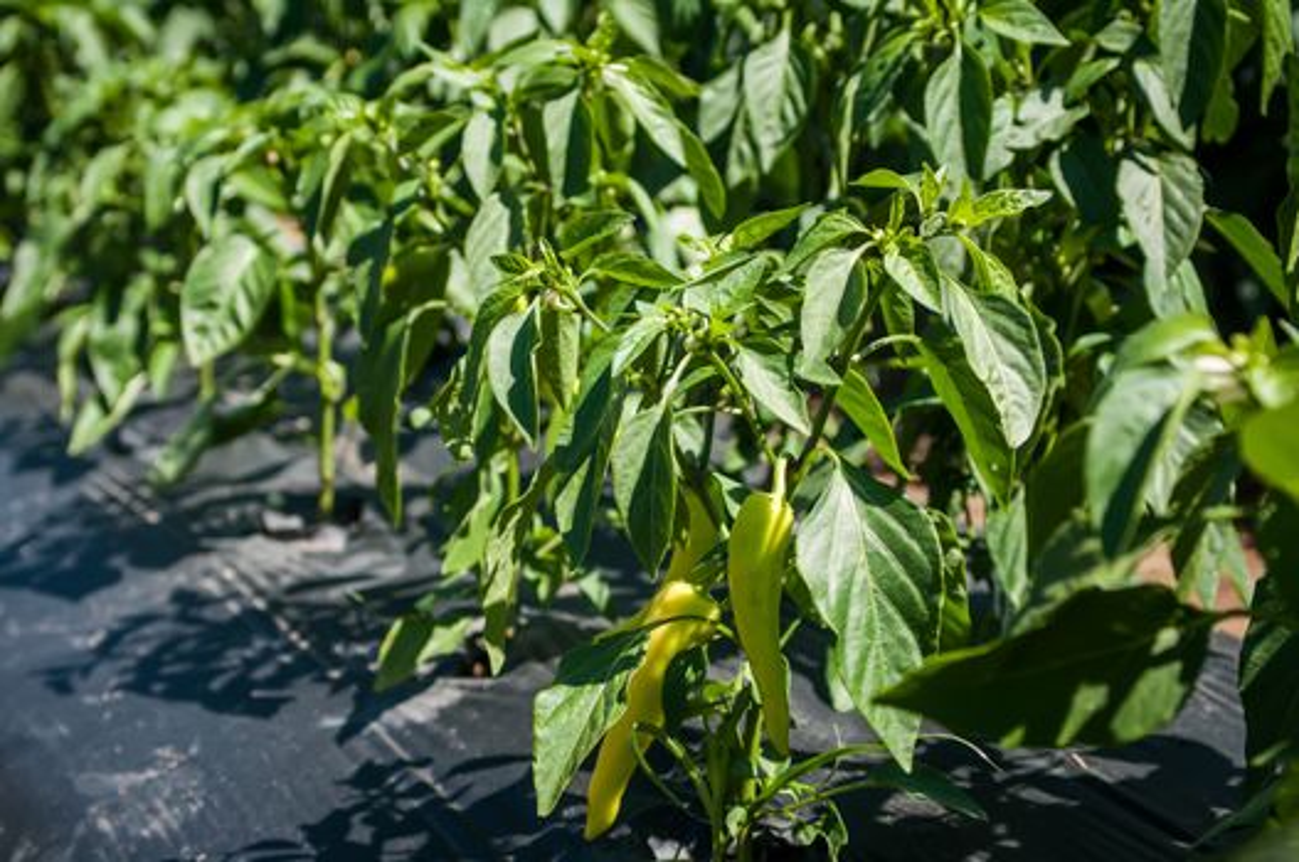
Width-wise, the plant stem at 326,402 comes in at one centimetre.
The distance from the camera to the green leaf at 1070,673 is ninety centimetres.
Out of the plant stem at 326,402 and the unripe pepper fruit at 762,599, the one further from the camera is the plant stem.
The longest measurement of the green leaf at 1070,673 is around thirteen centimetres.
